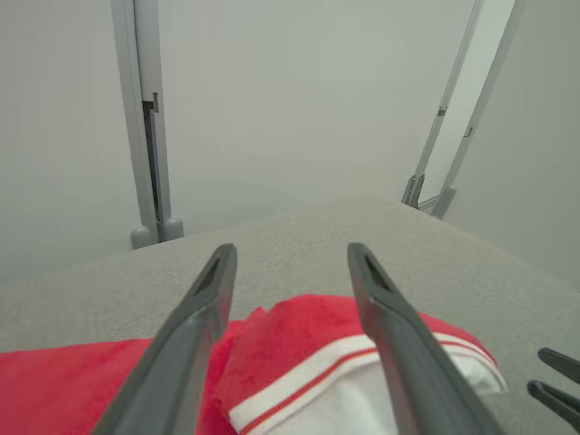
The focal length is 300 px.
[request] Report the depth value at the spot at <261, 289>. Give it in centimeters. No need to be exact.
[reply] 34
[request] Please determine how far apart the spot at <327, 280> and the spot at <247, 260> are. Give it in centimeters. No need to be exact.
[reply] 11
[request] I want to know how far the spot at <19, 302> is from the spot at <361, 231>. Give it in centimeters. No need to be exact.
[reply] 44
